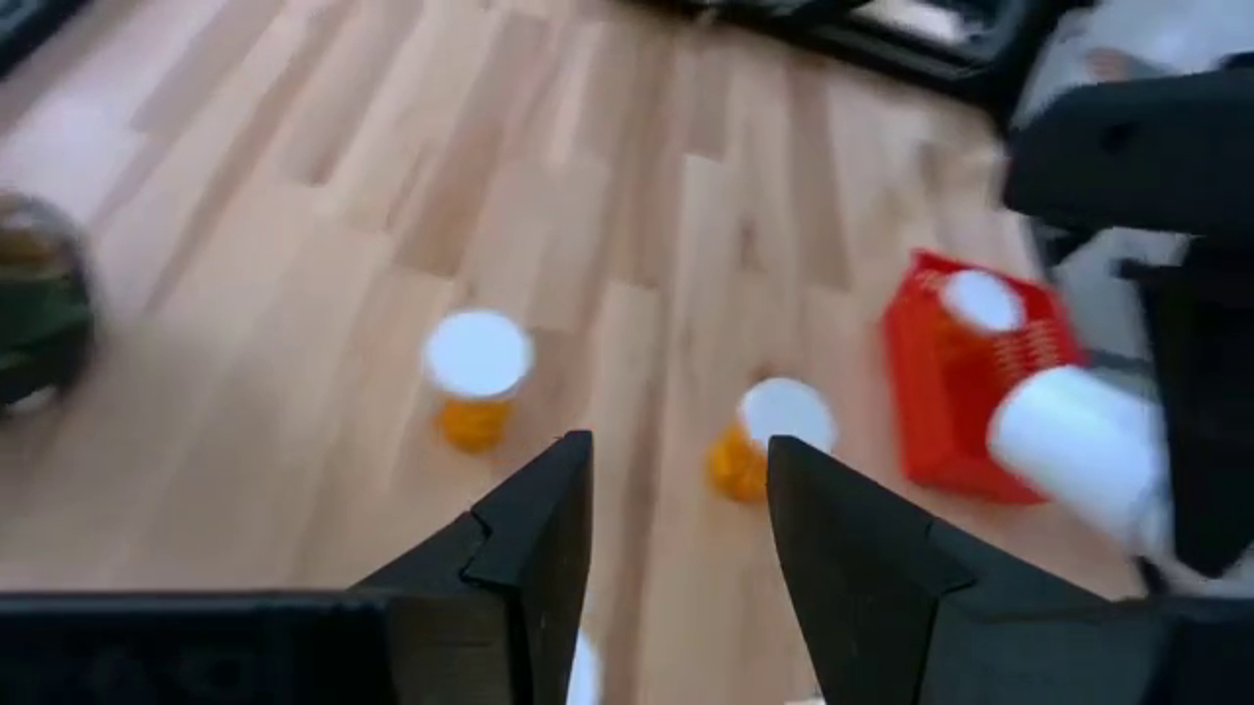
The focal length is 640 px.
Operator: Planning a pinch grasp: is the round white cap seen at x=477, y=353 narrower than the 3cm finger gap? True or false?
Robot: false
Operator: Give an estimate of the distance between the basket seen at x=943, y=449 and the round white cap seen at x=477, y=353.
Robot: about 25.8cm
Operator: Depth reading at the round white cap seen at x=477, y=353?
Robot: about 27.7cm
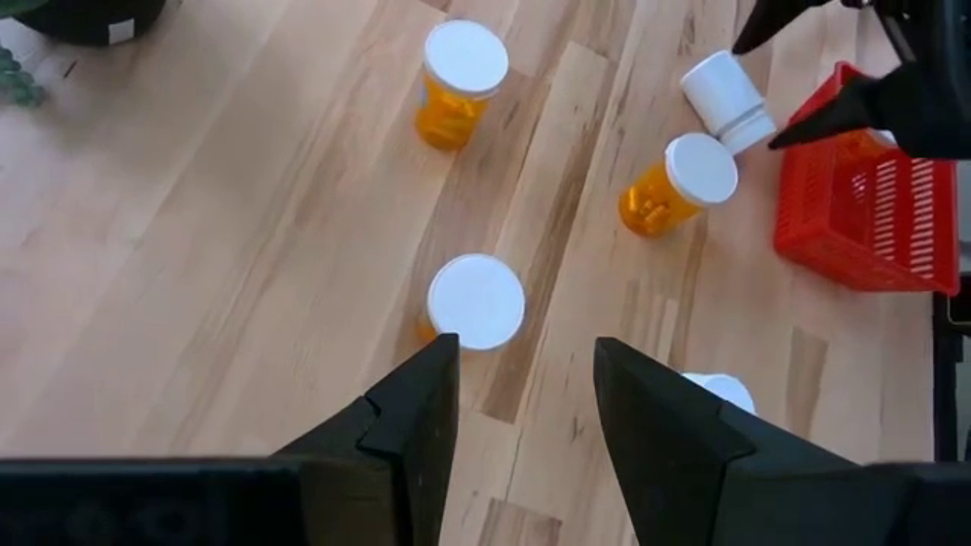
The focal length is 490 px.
Operator: Give an estimate of the distance between the basket seen at x=868, y=203 and the orange bottle seen at x=466, y=58.
Robot: about 36.5cm
Operator: Depth reading at the round white cap seen at x=477, y=298?
Robot: about 22.5cm
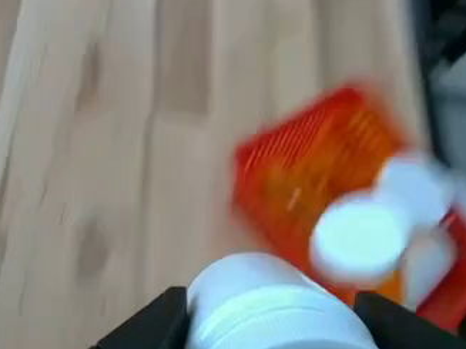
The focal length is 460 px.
Operator: Depth reading at the round white cap seen at x=365, y=225?
Robot: about 22.2cm
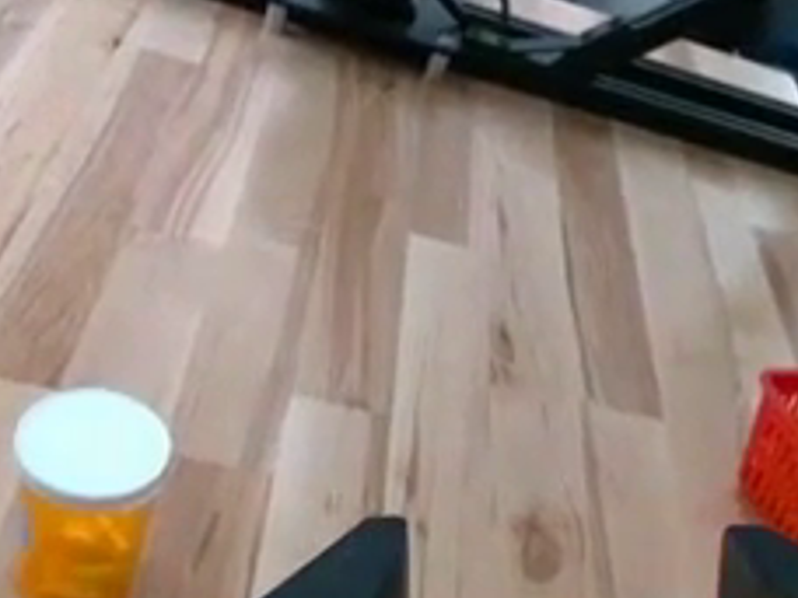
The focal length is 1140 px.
Operator: Depth reading at the round white cap seen at x=92, y=442?
Robot: about 33.8cm
